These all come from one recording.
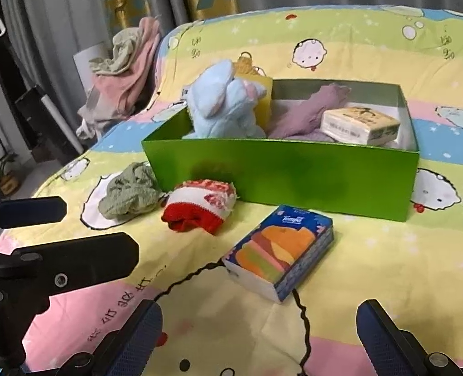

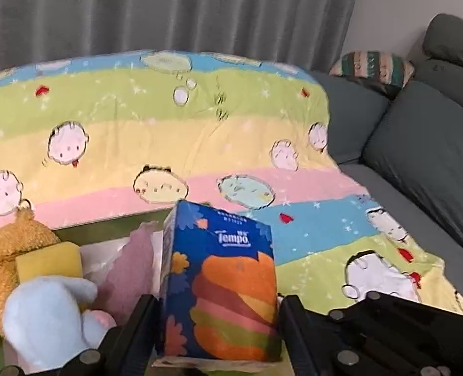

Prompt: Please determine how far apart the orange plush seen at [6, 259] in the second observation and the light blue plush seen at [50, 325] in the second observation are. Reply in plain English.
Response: I get 0.096 m.

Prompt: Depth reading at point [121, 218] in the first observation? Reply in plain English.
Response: Roughly 0.319 m.

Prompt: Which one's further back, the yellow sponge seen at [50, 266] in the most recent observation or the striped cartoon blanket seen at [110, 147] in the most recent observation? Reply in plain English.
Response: The striped cartoon blanket is farther.

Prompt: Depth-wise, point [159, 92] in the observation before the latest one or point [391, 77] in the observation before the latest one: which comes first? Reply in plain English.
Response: Point [391, 77] in the observation before the latest one is the nearer one.

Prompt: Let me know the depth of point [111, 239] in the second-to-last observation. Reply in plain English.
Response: Its depth is about 0.099 m.

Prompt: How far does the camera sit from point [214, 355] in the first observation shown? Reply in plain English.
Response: Maybe 0.157 m.

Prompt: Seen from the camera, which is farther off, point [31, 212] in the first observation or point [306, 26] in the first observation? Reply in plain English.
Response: Probably point [306, 26] in the first observation.

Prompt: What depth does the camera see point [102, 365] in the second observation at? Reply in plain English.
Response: I'd estimate 0.064 m.

